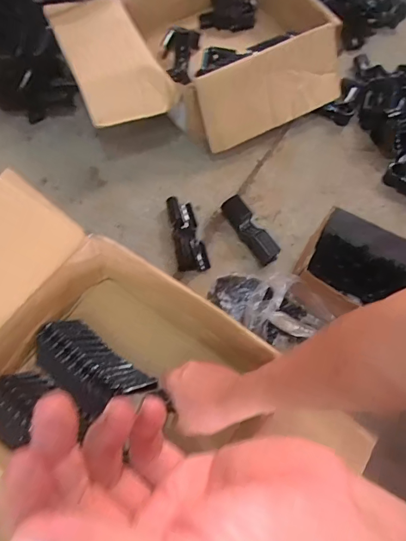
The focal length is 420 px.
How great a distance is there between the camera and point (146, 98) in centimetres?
72.5

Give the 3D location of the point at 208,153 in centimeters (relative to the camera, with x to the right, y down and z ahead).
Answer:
(1.0, -22.9, 81.7)

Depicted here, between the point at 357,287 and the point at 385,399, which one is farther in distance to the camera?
the point at 357,287

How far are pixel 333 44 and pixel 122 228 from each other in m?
0.551

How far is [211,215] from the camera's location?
74.8 cm

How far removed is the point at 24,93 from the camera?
847mm

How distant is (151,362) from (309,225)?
1.202ft

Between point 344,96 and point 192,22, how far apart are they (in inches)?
15.71

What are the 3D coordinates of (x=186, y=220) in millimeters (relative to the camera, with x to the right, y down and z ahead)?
(-28, -88, 725)

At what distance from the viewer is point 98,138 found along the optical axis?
2.702ft

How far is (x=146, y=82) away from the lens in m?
0.729

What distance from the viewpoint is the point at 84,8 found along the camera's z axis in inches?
30.23

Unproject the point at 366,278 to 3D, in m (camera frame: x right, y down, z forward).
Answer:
(0.271, 0.013, 0.689)

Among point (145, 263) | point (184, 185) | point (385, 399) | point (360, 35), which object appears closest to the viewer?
point (385, 399)

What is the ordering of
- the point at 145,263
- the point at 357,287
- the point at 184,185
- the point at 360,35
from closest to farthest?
the point at 145,263
the point at 357,287
the point at 184,185
the point at 360,35

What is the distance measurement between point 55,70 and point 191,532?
91.6 centimetres

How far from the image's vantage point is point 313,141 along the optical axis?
83.8cm

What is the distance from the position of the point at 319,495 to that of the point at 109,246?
0.471 m

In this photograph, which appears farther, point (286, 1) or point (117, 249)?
point (286, 1)

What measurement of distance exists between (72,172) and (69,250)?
268 millimetres

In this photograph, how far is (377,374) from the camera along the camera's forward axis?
0.322 meters

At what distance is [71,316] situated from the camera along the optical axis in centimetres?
63.5

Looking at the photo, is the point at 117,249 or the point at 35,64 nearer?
the point at 117,249
